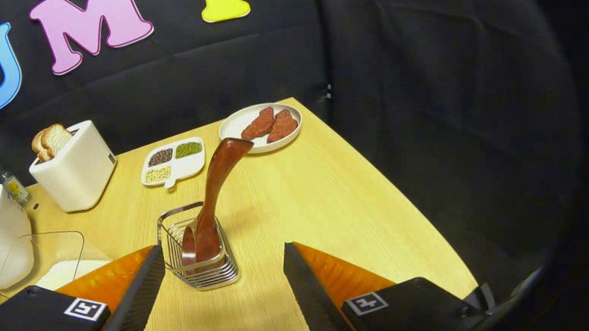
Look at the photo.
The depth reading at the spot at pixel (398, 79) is 64 cm.
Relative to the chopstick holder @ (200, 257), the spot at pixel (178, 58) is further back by 36 cm.
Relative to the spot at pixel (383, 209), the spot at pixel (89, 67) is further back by 10 cm.
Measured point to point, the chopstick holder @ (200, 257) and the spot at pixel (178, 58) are 64 cm apart.
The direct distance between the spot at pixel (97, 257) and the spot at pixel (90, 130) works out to 37 cm.
